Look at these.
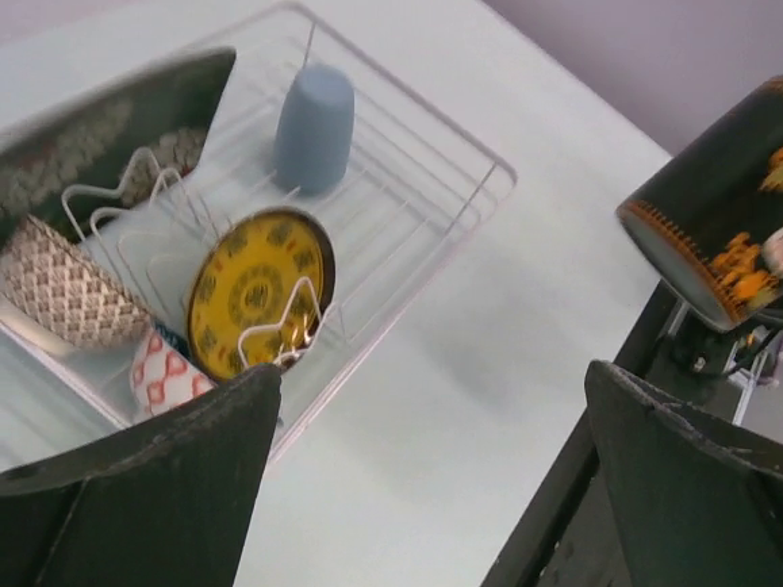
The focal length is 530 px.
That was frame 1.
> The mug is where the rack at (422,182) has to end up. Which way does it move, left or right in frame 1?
right
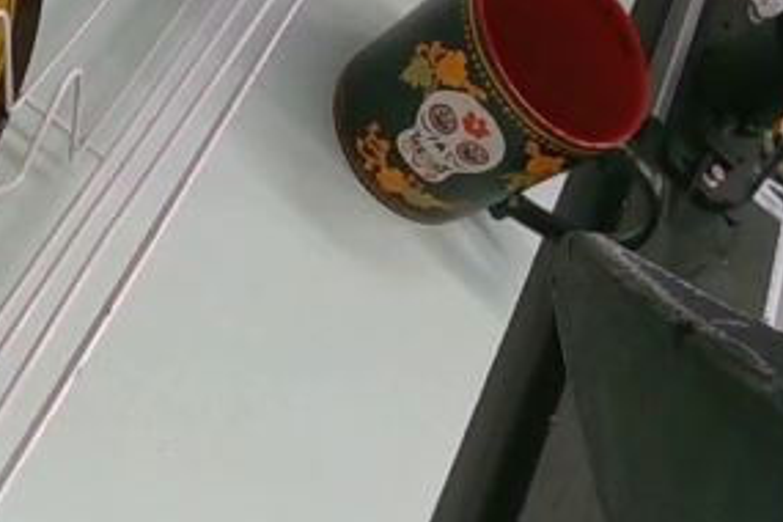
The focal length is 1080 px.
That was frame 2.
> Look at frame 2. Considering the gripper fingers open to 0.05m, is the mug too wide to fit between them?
yes
